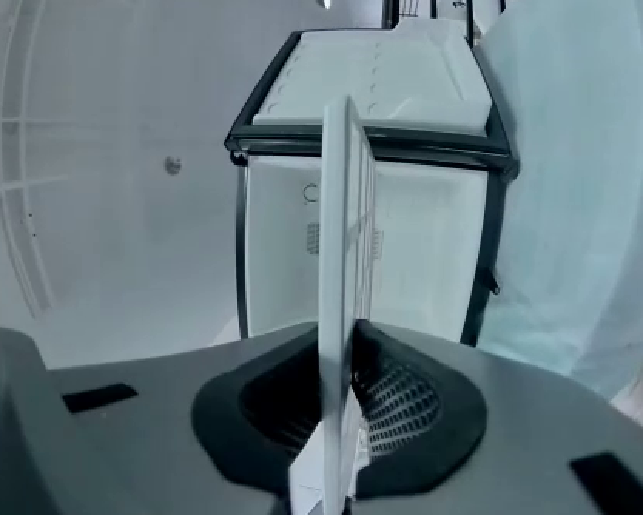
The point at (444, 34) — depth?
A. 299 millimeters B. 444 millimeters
A.
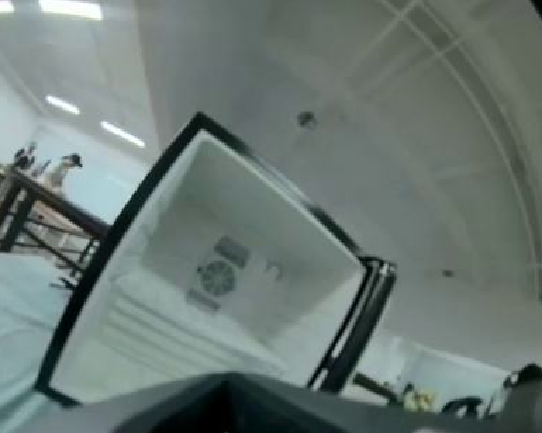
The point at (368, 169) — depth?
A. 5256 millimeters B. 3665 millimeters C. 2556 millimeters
C.
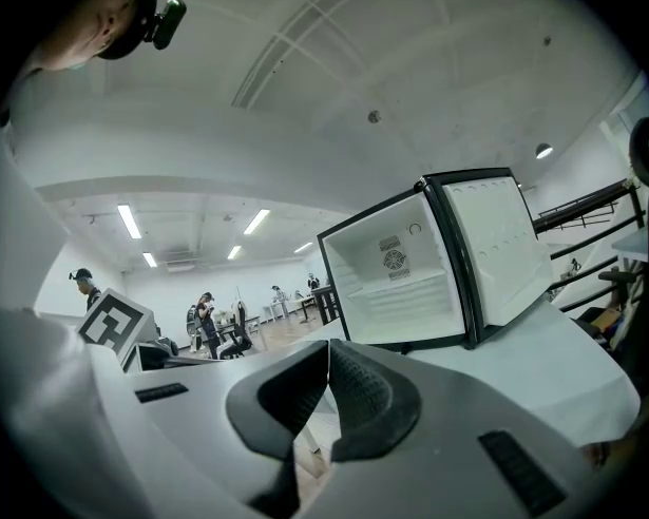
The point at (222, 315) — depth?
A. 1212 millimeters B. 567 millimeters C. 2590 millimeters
C.
